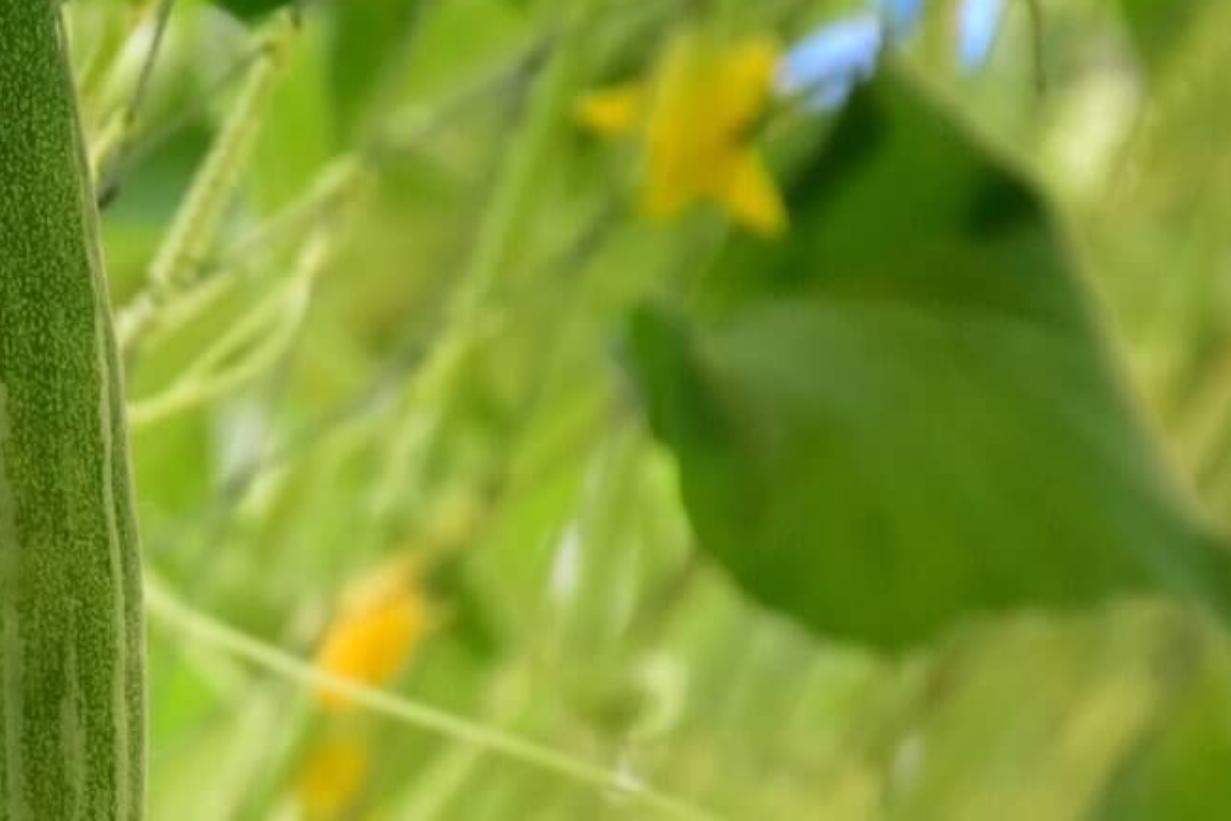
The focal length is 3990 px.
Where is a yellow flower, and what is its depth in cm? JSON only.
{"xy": [699, 131], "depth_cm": 89.0}
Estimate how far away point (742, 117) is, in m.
0.890
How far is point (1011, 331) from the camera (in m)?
0.852
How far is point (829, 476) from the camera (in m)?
0.824
